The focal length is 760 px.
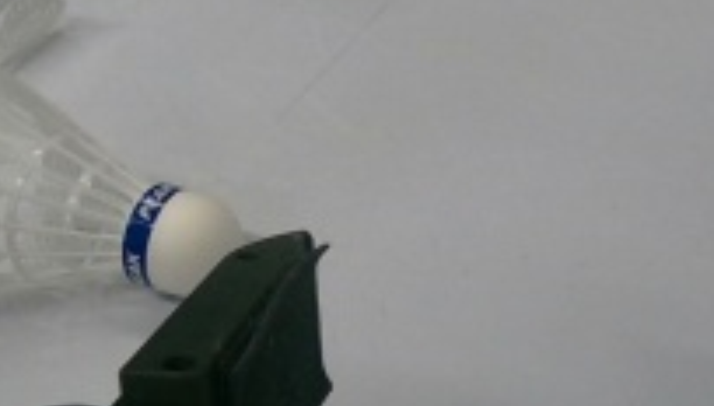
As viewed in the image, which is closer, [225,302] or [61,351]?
[225,302]

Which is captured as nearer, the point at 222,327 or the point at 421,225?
the point at 222,327

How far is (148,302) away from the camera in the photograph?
20.2cm

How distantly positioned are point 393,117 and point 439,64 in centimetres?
3.0

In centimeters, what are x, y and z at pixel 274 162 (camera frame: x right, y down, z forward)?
(-2.3, -1.1, 23.4)

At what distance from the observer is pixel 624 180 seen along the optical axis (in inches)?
7.37

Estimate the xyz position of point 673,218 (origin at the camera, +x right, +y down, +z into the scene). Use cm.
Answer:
(7.6, 0.3, 17.3)

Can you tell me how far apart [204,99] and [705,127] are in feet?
0.538

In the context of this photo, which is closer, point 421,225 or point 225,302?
point 225,302

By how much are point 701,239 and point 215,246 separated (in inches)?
4.47

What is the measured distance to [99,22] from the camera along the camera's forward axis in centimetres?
34.3

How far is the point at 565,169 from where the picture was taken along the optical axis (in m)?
0.196

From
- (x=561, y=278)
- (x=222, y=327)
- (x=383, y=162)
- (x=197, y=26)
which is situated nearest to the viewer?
(x=222, y=327)

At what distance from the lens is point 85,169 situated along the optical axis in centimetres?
18.9

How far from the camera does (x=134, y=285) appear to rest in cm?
19.1

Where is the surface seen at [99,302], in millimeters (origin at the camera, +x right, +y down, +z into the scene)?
(-65, 26, 207)

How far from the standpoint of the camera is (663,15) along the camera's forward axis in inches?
9.49

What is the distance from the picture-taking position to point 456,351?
0.529 feet

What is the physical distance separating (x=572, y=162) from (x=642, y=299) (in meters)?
0.052

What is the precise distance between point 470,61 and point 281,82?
6.5 cm

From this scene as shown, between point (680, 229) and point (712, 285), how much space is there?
0.75 inches

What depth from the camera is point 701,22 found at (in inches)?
9.18

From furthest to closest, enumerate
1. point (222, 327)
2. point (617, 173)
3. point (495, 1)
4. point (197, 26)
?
point (197, 26)
point (495, 1)
point (617, 173)
point (222, 327)
